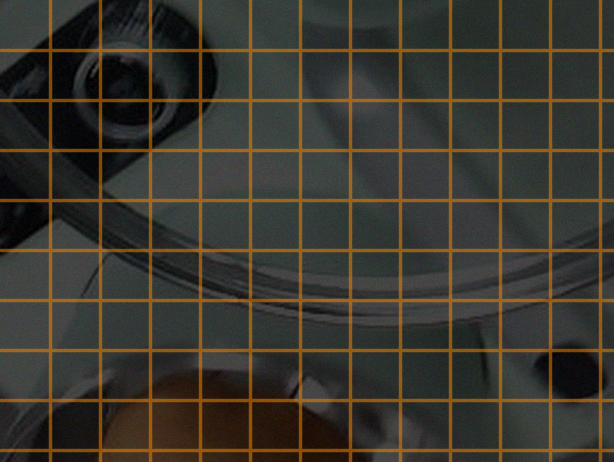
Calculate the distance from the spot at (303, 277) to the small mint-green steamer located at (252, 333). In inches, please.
4.6 inches
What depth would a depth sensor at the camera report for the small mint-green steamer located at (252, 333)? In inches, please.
11.5 inches
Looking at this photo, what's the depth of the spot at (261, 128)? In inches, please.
13.5 inches
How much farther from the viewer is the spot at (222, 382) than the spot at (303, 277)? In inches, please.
6.6 inches
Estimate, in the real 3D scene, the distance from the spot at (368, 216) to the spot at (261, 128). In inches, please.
1.8 inches
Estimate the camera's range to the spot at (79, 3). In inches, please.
12.8 inches
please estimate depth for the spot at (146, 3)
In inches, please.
12.7 inches
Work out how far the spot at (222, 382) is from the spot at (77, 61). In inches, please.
4.5 inches
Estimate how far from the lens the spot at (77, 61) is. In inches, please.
13.1 inches
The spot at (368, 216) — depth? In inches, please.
13.9 inches
